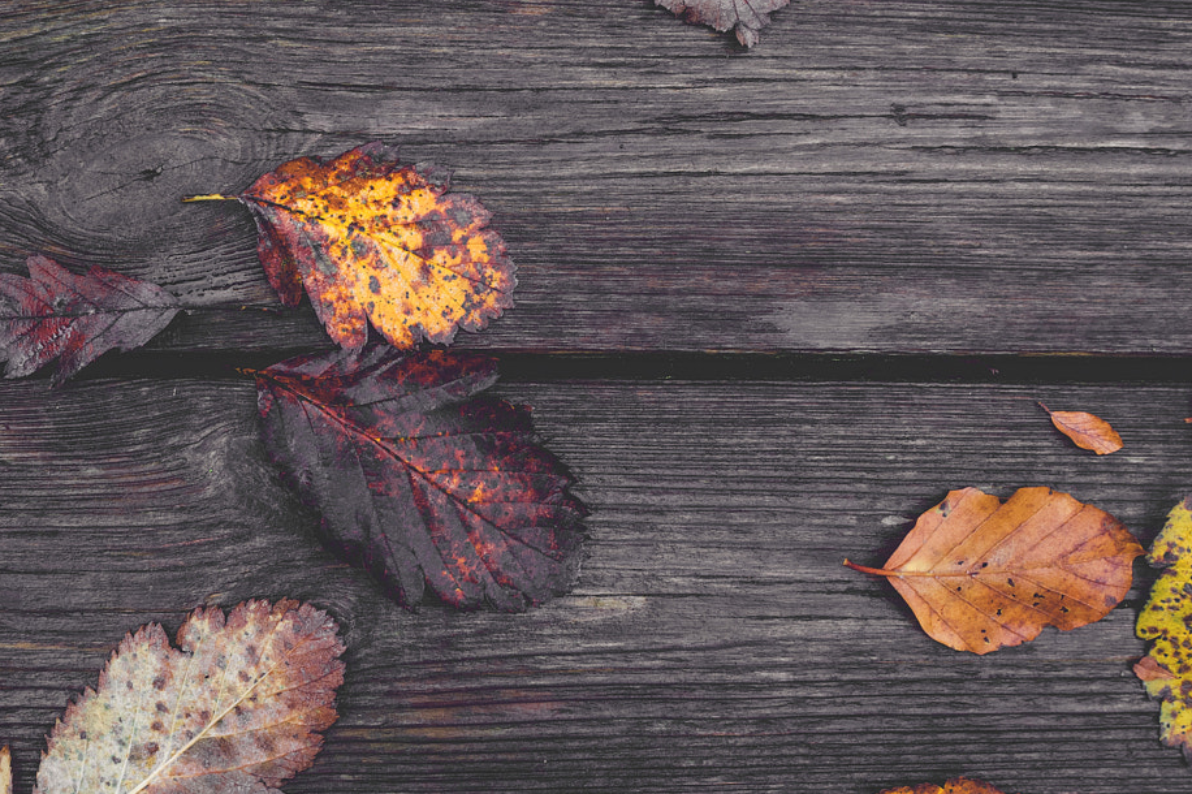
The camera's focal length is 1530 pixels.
Q: What distance separates the surface at (x=465, y=754) from the camera? Roughly is fine. Don't use digits.
A: forty-one centimetres
Q: What is the depth value of the dark red leaf at (x=424, y=474)? Roughly is fine. Don't use digits.
A: forty centimetres
Q: Find the real distance, not the image one, between the surface at (x=983, y=366) and the dark red leaf at (x=424, y=474). Roughly is fine. Don't use digits.
A: sixteen centimetres
Q: Range to the surface at (x=149, y=556)? Roughly is fine. Don't use digits.
A: forty-one centimetres
